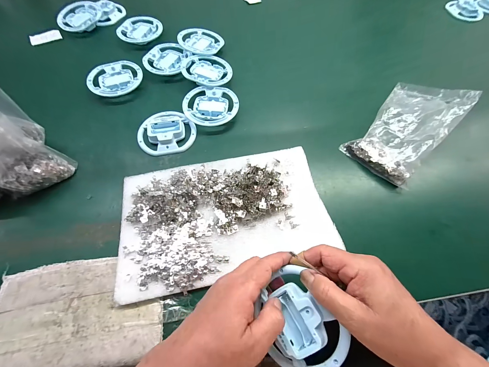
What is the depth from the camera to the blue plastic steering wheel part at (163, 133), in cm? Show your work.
Opposite edges: (137, 134), (196, 134)
True size parallel to the image plane ≈ 11.0 cm
Apparent size = 196 − 137 = 59 px
Focal length ≈ 210 px
Distance from the camera = focal length × true size ÷ apparent size = 210 × 11.0 ÷ 59 = 39.2 cm
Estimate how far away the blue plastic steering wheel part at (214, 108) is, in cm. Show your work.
Opposite edges: (182, 106), (239, 106)
True size parallel to the image plane ≈ 11.2 cm
Apparent size = 239 − 182 = 57 px
Distance from the camera = focal length × true size ÷ apparent size = 210 × 11.2 ÷ 57 = 41.3 cm
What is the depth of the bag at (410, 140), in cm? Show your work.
Opposite edges: (482, 90), (396, 186)
True size parallel to the image plane ≈ 23.2 cm
Apparent size = √((482 − 396)² + (186 − 90)²) = 129 px
Distance from the camera = focal length × true size ÷ apparent size = 210 × 23.2 ÷ 129 = 37.8 cm
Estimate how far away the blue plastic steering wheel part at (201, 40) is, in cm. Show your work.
Opposite edges: (177, 38), (224, 43)
True size parallel to the image plane ≈ 11.3 cm
Apparent size = √((224 − 177)² + (43 − 38)²) = 47 px
Distance from the camera = focal length × true size ÷ apparent size = 210 × 11.3 ÷ 47 = 50.5 cm
